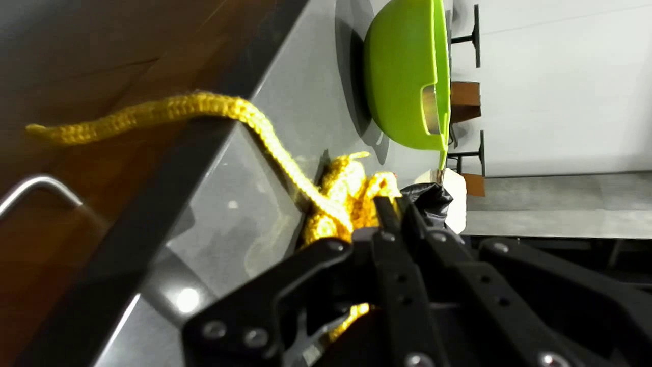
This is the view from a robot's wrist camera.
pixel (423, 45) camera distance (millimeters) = 353
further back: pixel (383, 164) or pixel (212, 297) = pixel (383, 164)
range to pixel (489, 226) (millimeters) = 5186
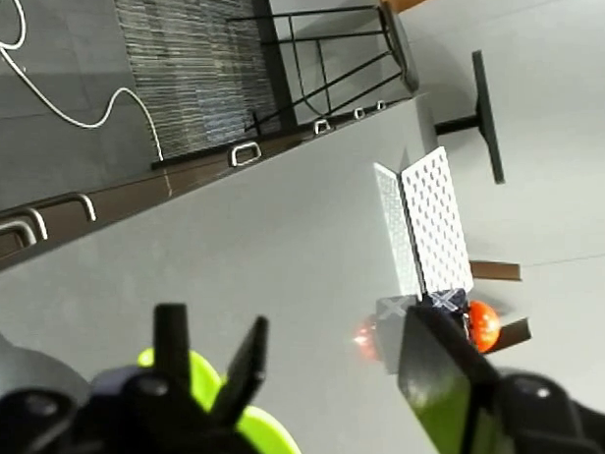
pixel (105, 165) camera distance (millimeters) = 2098
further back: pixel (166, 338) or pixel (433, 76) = pixel (433, 76)
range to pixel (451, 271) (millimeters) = 1428
